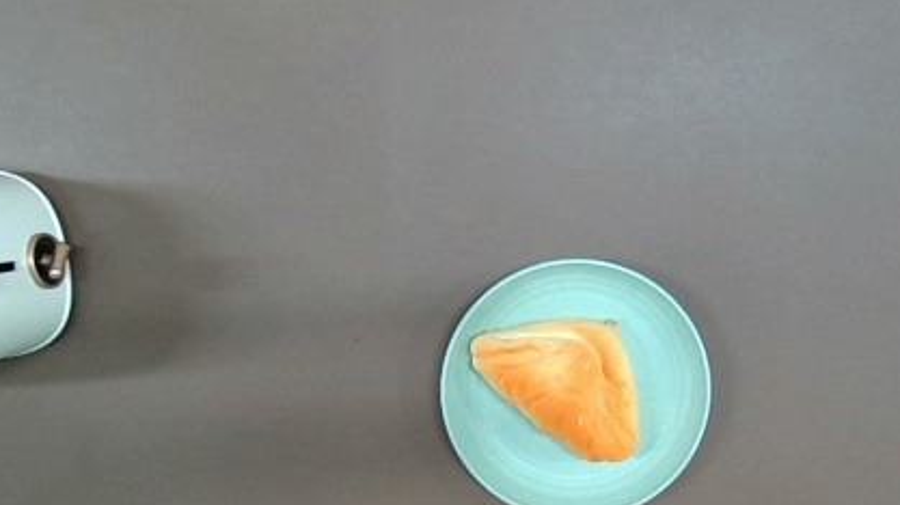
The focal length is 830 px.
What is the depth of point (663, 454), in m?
0.63
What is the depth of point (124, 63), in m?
0.60
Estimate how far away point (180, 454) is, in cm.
64.3
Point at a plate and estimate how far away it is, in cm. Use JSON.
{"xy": [506, 454], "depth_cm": 63.3}
